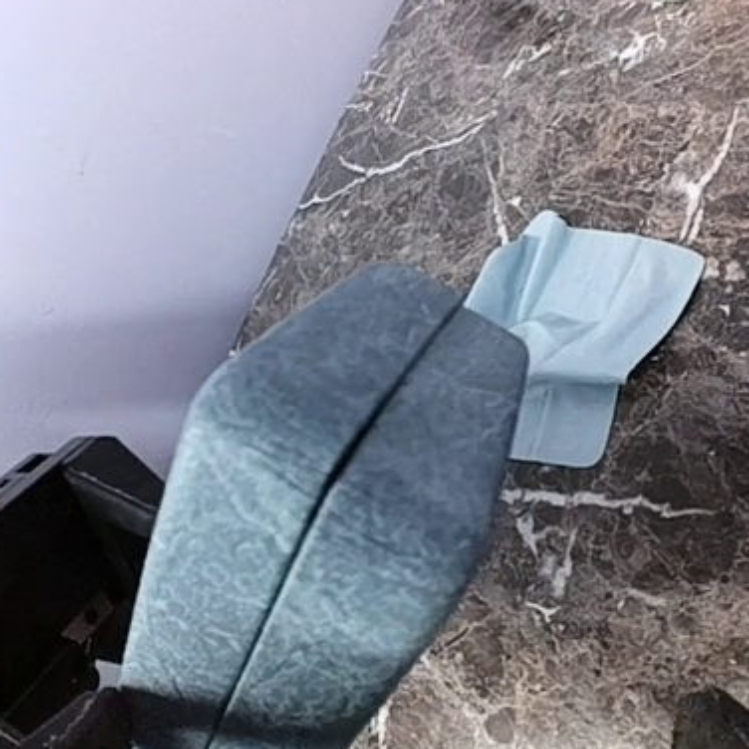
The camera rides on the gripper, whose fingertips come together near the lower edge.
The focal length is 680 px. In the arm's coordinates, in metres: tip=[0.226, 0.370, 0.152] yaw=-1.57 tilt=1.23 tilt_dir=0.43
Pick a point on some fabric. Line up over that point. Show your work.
Fabric: at (323, 530)
Spot straight below the gripper: (402, 738)
Error right in the image: about 0.029 m, after correcting for the viewing angle (in raw pixels, the point is left of the landing spot)
Error up in the image: about 0.016 m
Image right, in the arm's axes = (cos(yaw), sin(yaw)) = (cos(-1.57), sin(-1.57)) = (0.001, -1.000)
Image up, in the arm's axes = (-sin(yaw), cos(yaw)) = (1.000, 0.001)
Move = error right * image right + error up * image up = 0.029 * (0.001, -1.000) + 0.016 * (1.000, 0.001) = (0.016, -0.029) m
Target = tip + move = (0.226, 0.370) + (0.016, -0.029) = (0.242, 0.341) m
Distance to move = sqrt(0.016^2 + (-0.029)^2) = 0.033 m
Already lined up (within 0.02 m)? 0.033 >= 0.02, so no
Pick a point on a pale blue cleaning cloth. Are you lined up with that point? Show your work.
Pale blue cleaning cloth: at (592, 299)
Spot straight below the gripper: (402, 738)
Error right in the image: about -0.035 m, after correcting for the viewing angle (in raw pixels, the point is right of the landing spot)
Error up in the image: about 0.190 m
Image right, in the arm's axes = (cos(yaw), sin(yaw)) = (cos(-1.57), sin(-1.57)) = (0.001, -1.000)
Image up, in the arm's axes = (-sin(yaw), cos(yaw)) = (1.000, 0.001)
Move = error right * image right + error up * image up = -0.035 * (0.001, -1.000) + 0.190 * (1.000, 0.001) = (0.190, 0.035) m
Target = tip + move = (0.226, 0.370) + (0.190, 0.035) = (0.416, 0.405) m
Distance to move = sqrt(0.190^2 + 0.035^2) = 0.193 m
Lined up (within 0.02 m)? 0.193 >= 0.02, so no
